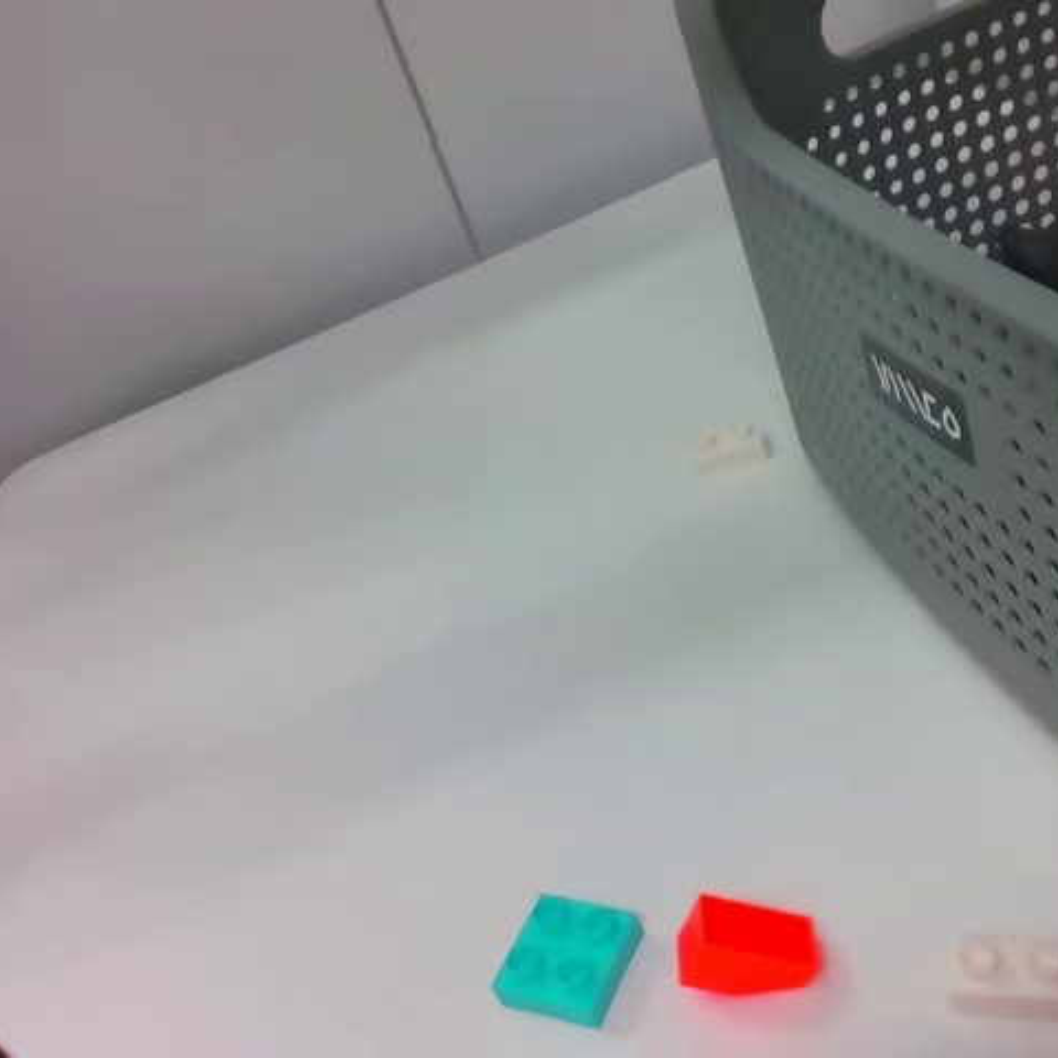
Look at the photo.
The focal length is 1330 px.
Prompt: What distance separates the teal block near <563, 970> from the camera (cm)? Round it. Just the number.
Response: 36

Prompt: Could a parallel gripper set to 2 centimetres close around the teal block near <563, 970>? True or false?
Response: false

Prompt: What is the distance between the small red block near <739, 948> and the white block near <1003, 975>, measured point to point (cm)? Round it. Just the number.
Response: 7

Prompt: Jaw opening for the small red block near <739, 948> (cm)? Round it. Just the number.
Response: 2

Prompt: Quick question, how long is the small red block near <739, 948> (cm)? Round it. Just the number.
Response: 4

